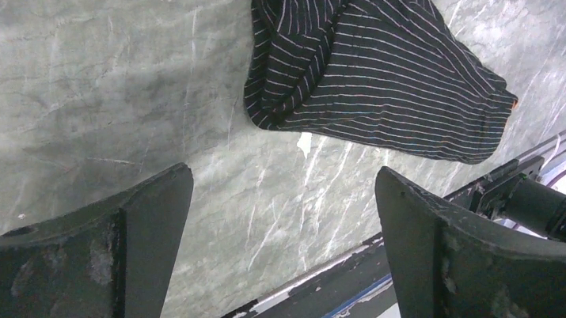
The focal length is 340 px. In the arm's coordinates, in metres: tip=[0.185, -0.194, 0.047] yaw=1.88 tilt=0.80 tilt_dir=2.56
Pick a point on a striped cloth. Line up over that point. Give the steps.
Striped cloth: pixel (365, 77)
Where the gripper would land: (237, 139)
Offset right in the picture ~ 0.073 m
Offset up in the picture ~ 0.025 m
Picture right, in the arm's axes = (cos(yaw), sin(yaw)) = (cos(1.88), sin(1.88)) = (-0.304, 0.953)
Picture up, in the arm's axes = (-sin(yaw), cos(yaw)) = (-0.953, -0.304)
Move = offset right * picture right + offset up * picture up = 0.073 * (-0.304, 0.953) + 0.025 * (-0.953, -0.304) = (-0.046, 0.062) m
Target = tip + move = (0.185, -0.194) + (-0.046, 0.062) = (0.139, -0.132) m
Distance to move = sqrt((-0.046)**2 + 0.062**2) = 0.077 m
Already lined up (within 0.02 m)? 0.077 >= 0.02, so no
